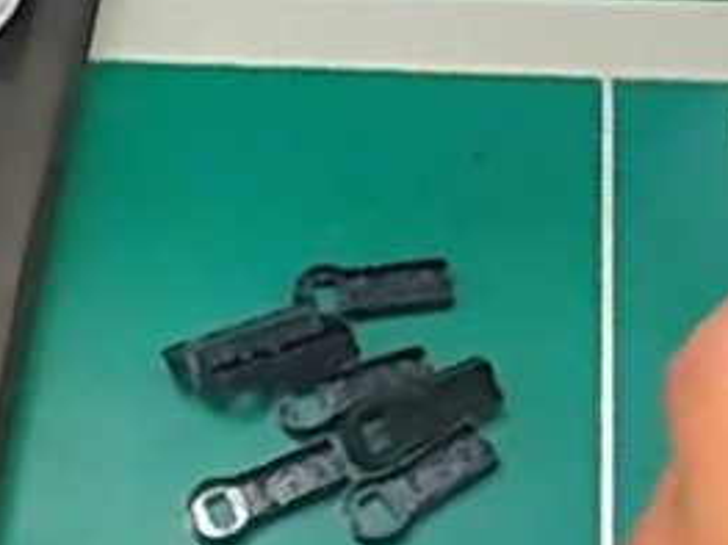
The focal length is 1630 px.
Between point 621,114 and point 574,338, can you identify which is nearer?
point 574,338

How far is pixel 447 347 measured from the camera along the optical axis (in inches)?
22.02

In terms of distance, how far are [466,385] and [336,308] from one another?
5.4cm

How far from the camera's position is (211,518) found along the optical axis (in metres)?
0.529

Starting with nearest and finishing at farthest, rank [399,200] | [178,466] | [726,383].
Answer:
[726,383] < [178,466] < [399,200]

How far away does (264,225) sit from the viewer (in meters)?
0.583

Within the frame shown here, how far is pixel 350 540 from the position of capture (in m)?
0.527

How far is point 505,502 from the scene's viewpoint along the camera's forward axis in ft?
1.754

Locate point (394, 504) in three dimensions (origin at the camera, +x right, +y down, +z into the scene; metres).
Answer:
(0.010, 0.076, 0.532)

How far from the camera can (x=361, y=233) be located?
1.914ft

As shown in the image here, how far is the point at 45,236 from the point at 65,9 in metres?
0.108

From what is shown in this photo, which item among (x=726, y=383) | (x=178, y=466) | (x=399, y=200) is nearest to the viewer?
(x=726, y=383)

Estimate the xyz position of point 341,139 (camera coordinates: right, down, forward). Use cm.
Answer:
(-0.8, -4.9, 60.6)

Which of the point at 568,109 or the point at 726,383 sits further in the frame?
the point at 568,109

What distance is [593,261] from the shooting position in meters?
0.577

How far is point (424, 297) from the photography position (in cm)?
57.0

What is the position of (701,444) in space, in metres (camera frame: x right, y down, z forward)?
(0.079, 0.040, 0.386)

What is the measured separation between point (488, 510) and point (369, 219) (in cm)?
11.7

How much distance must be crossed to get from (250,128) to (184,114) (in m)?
0.025

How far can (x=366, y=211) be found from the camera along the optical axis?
590mm

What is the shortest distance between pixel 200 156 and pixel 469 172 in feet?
0.323

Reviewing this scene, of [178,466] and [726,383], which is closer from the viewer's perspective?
[726,383]

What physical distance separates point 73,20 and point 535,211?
19.5 cm
